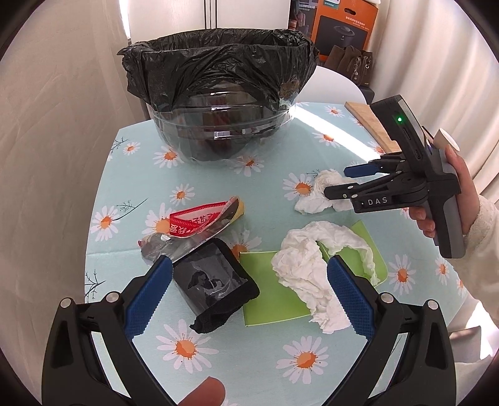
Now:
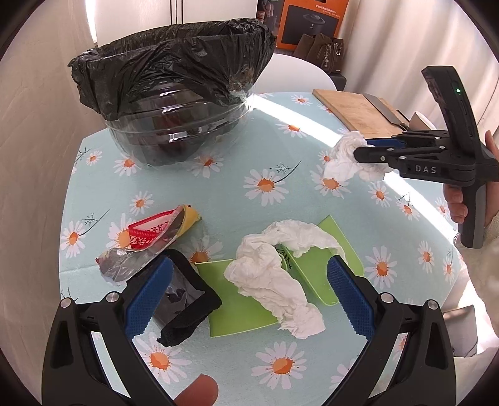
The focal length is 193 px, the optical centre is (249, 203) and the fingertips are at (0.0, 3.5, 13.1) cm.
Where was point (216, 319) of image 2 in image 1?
[250, 309]
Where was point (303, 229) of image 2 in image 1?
[338, 230]
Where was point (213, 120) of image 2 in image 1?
[259, 123]
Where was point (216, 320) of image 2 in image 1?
[250, 310]
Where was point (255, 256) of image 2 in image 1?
[300, 247]
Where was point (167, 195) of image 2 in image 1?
[209, 189]
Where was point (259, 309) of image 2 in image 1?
[294, 300]
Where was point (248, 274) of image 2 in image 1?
[296, 262]
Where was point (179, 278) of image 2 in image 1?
[222, 265]
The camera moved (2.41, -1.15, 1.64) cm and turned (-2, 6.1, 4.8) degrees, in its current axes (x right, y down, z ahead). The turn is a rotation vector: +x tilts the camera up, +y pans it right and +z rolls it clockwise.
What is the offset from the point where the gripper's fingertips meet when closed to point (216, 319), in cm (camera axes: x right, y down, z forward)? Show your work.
Same point in image 1: (250, 309)
Lens distortion: too large to triangulate
Depth ≈ 16.6 cm
Right of the camera ≈ -3.3 cm
Down from the camera ≈ 11.6 cm
From the fingertips = (right, down, depth) − fingertips = (-3.3, 11.6, 16.6) − (0.0, 3.5, 13.1) = (-3.3, 8.1, 3.5) cm
Between the fingers? no
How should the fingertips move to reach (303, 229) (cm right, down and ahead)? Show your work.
Same point in image 1: (338, 230)
Lens distortion: small
Without the rotation = (338, 230) rotated by (2, -6.1, -4.8) degrees = (315, 216)
Parallax in y = 216 − 229 = -13 px
Pixels from centre = 216 − 203 = 13 px
Depth = (focal length × move down − pixels from centre × move ahead) ÷ parallax = (193 × (-1.15) − 13 × 1.64) ÷ (-13) = (-221.95 − 21.32) ÷ (-13) = -243.27 ÷ (-13) = 18.7 cm
Right of the camera ≈ 5.5 cm
Down from the camera ≈ 2.6 cm
From the fingertips = (right, down, depth) − fingertips = (5.5, 2.6, 18.7) − (0.0, 3.5, 13.1) = (5.5, -0.9, 5.6) cm
Between the fingers? no
